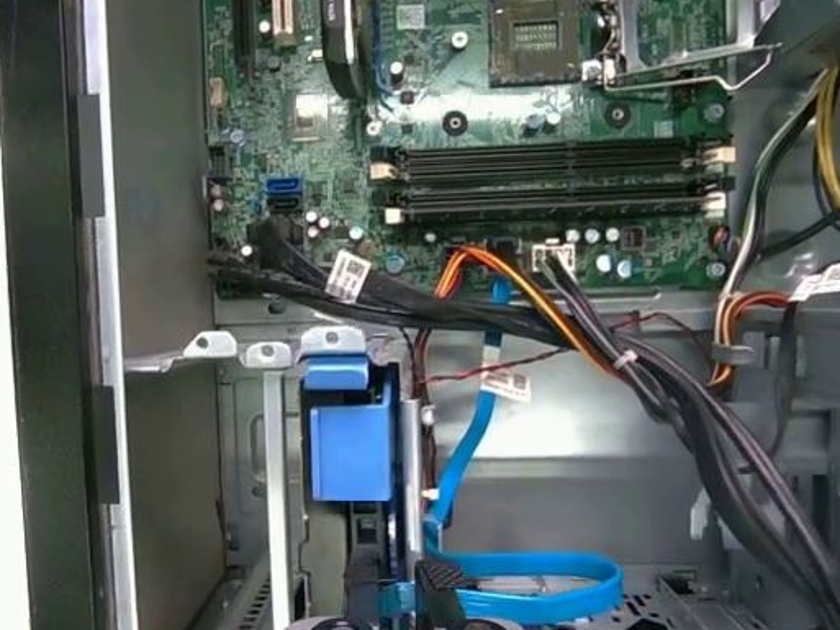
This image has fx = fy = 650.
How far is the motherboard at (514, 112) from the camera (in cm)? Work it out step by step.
Actual span ≈ 24.6 cm
Endpoints: (208, 112), (729, 112)
Span in the image = 729 − 208 = 521 px
Depth = focal length × actual span ÷ span in the image = 650 × 24.6 ÷ 521 = 30.7 cm
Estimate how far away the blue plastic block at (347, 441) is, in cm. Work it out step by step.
Actual span ≈ 2.2 cm
Endpoints: (310, 441), (392, 441)
Span in the image = 392 − 310 = 82 px
Depth = focal length × actual span ÷ span in the image = 650 × 2.2 ÷ 82 = 17.4 cm
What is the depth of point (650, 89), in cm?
29.9
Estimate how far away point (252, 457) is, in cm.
33.8
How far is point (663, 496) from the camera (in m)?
0.33
